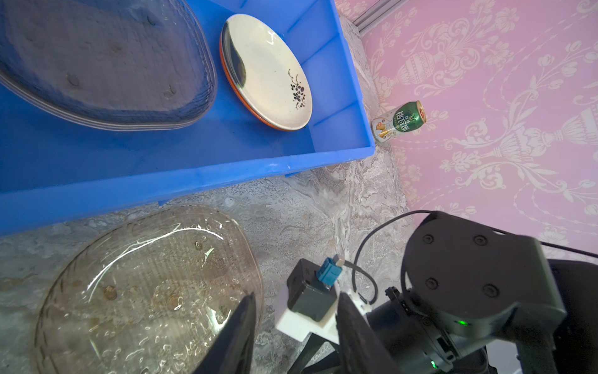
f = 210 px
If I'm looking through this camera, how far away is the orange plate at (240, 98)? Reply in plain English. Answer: Its depth is about 0.239 m.
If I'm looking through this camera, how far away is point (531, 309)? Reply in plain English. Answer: Its depth is about 0.111 m.
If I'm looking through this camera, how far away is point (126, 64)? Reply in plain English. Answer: Its depth is about 0.169 m.
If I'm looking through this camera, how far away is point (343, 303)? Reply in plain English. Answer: Its depth is about 0.086 m.
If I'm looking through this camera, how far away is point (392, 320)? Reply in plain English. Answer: Its depth is about 0.187 m.
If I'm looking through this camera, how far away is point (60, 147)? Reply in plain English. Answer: Its depth is about 0.145 m.
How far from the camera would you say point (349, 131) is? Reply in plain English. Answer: 0.313 m or so.
